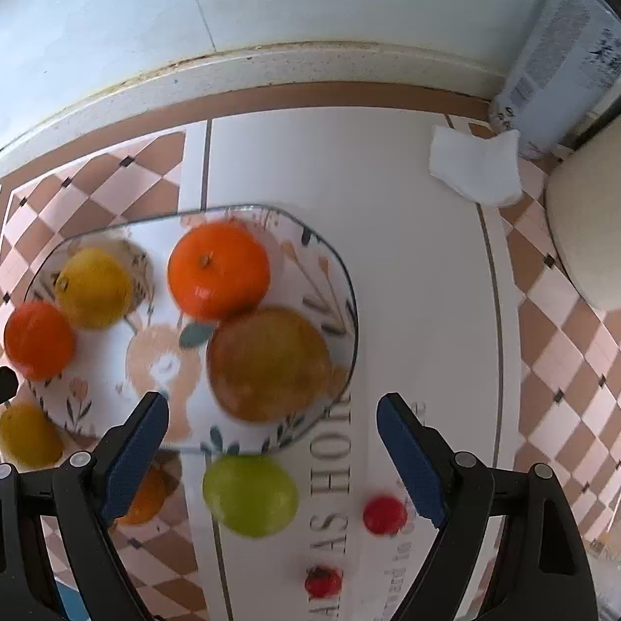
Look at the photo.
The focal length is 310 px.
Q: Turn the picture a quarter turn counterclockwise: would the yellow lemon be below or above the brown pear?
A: Below.
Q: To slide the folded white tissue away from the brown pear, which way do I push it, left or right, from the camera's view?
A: Right.
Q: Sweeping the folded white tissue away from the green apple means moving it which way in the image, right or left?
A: Right.
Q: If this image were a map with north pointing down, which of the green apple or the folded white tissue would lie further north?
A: The green apple.
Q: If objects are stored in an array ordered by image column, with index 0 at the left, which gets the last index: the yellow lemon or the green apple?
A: The green apple.
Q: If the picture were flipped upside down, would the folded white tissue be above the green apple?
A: No.
